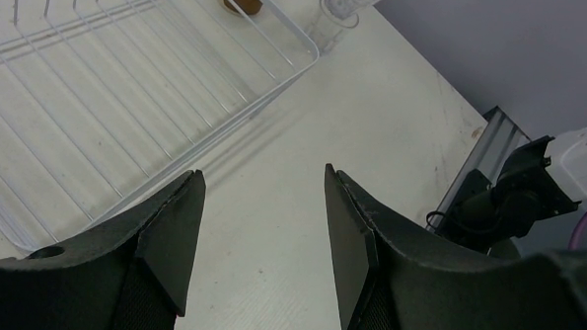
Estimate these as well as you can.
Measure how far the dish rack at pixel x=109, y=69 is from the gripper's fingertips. Roughly 33.0 cm.
